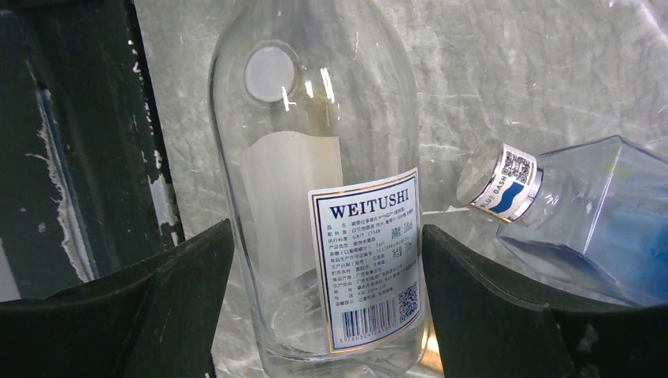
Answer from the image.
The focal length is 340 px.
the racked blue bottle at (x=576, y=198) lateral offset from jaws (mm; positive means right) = 103
